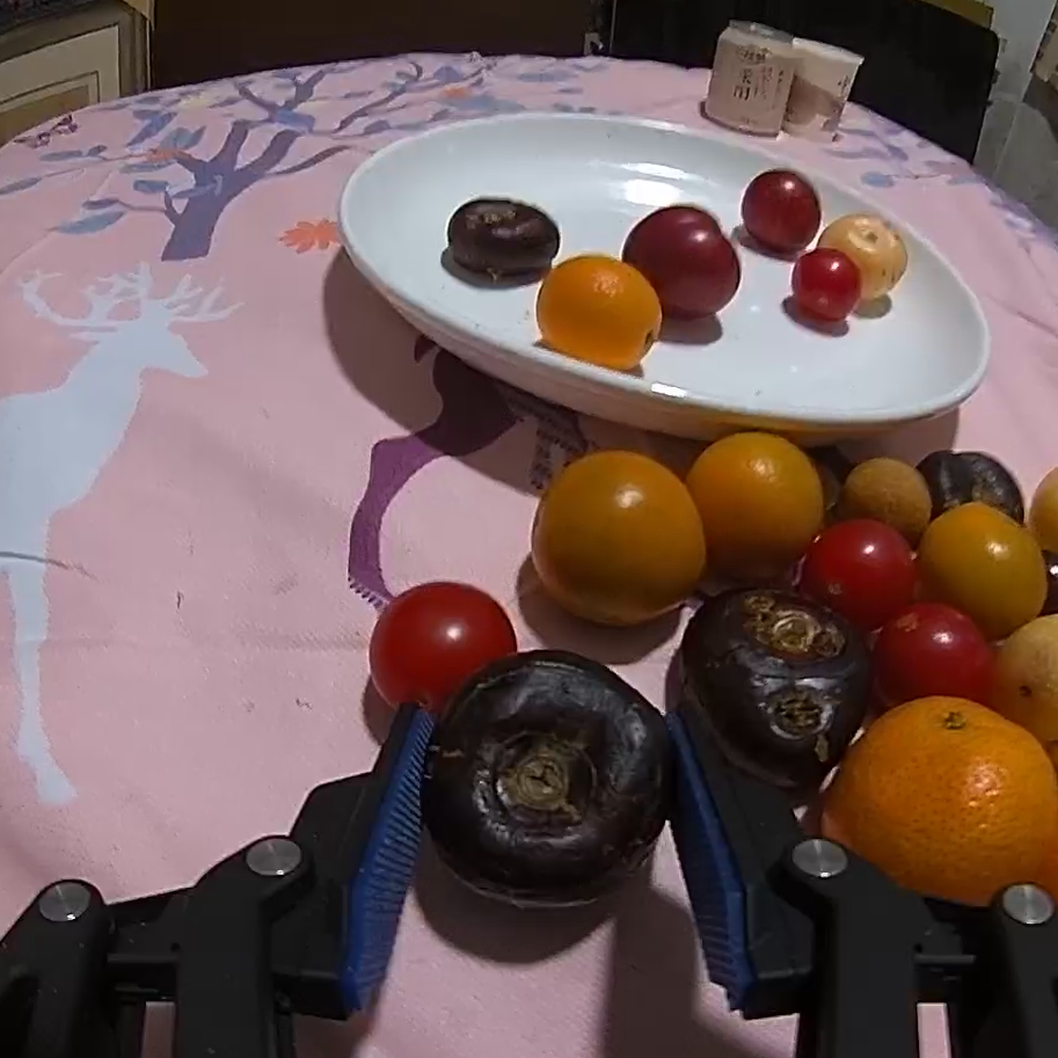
[INFO] width (the dark purple fruit at (544,801)): 3.9 centimetres.
[INFO] the dark purple fruit at (544,801) camera distance: 10.5 centimetres.
[INFO] the red tomato at (440,628) depth (from camera): 13.1 centimetres.
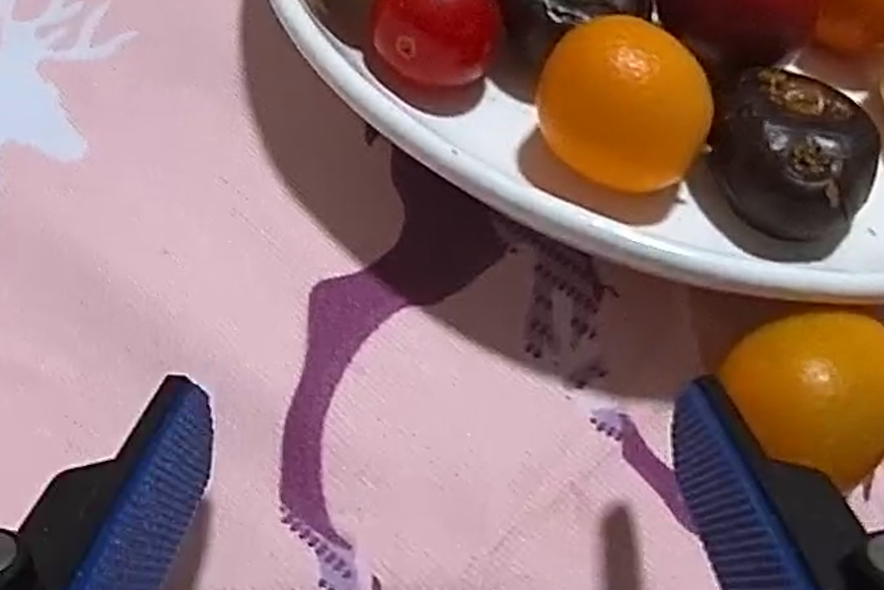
[INFO] width (the orange at (625,97)): 3.7 centimetres.
[INFO] the orange at (625,97) camera distance: 15.8 centimetres.
[INFO] the cherry tomato at (433,13) depth (from camera): 17.6 centimetres.
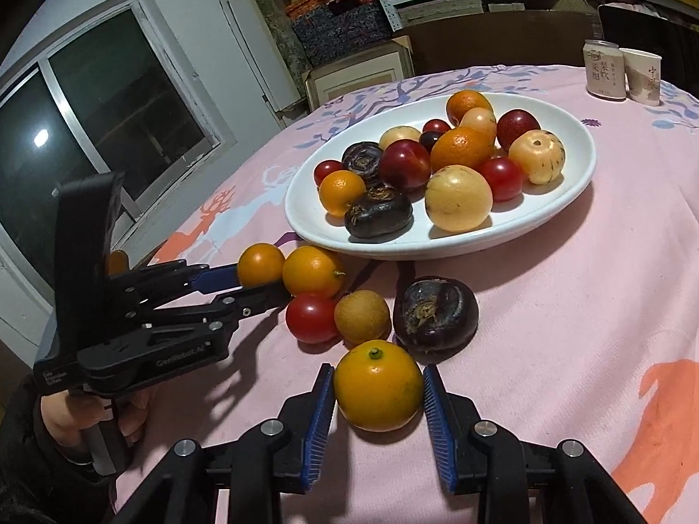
[INFO] width (the yellow fruit at (377,381)): 3.4 centimetres.
[INFO] the tan-yellow fruit at (457,197) camera distance: 14.9 centimetres.
[INFO] the yellow fruit at (377,381) depth (from camera): 10.2 centimetres.
